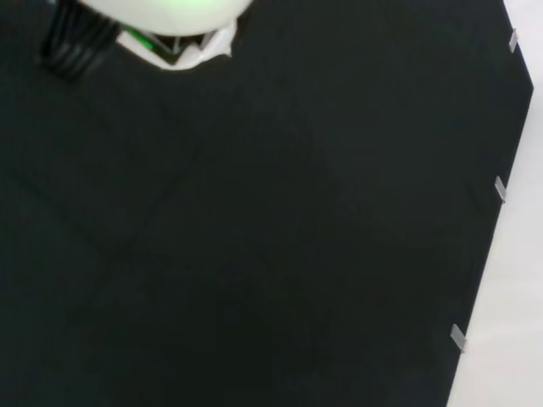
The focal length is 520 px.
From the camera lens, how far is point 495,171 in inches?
33.51

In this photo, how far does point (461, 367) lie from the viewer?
0.710 m

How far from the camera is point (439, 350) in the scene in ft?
2.245

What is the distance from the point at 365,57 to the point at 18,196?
404 millimetres

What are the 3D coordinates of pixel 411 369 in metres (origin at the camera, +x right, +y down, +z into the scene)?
(0.166, 0.199, 0.629)

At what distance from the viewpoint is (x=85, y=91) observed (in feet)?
1.100

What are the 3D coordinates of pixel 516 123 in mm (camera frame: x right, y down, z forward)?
(433, -145, 935)

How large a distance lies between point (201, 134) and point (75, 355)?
18.2 cm

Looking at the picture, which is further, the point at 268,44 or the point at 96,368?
the point at 268,44

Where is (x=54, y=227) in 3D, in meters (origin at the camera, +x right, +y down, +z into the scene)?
(-0.133, 0.014, 0.318)

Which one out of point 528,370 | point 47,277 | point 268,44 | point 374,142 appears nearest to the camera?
point 47,277

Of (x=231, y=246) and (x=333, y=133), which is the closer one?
(x=231, y=246)

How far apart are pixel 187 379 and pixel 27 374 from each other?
0.118 m

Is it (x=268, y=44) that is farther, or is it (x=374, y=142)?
(x=374, y=142)

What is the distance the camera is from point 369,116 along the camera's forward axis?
22.93 inches

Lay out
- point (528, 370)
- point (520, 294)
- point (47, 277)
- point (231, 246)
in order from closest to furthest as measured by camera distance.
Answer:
point (47, 277) → point (231, 246) → point (528, 370) → point (520, 294)

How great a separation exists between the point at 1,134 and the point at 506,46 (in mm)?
866

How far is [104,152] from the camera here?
1.129 feet

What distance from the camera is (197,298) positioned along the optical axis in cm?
39.6

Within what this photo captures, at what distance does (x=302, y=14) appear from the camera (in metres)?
0.500

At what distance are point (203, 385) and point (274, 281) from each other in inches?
4.26

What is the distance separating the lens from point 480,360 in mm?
700

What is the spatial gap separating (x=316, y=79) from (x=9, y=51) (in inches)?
11.37
